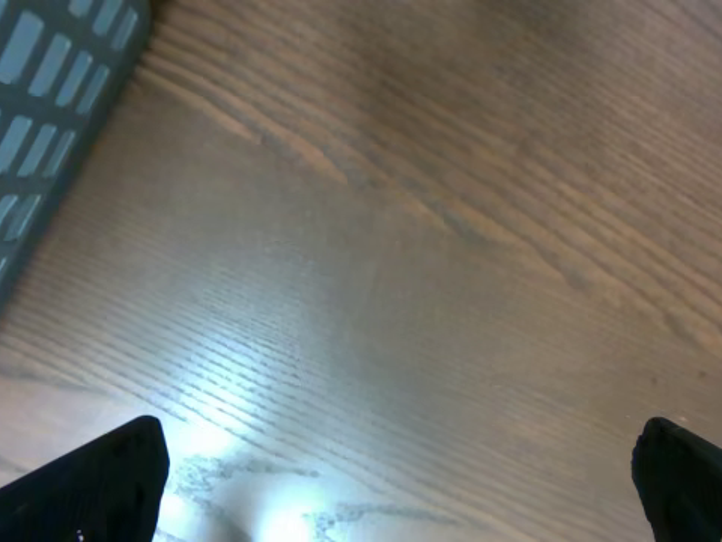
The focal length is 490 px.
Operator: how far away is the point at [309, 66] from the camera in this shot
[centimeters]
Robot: 30.7 centimeters
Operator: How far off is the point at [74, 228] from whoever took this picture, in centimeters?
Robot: 31.0 centimeters
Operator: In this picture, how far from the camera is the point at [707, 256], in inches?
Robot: 12.9 inches
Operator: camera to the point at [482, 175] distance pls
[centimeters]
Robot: 31.7 centimeters
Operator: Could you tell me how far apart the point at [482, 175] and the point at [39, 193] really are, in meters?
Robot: 0.252 meters
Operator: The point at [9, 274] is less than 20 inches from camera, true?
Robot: yep
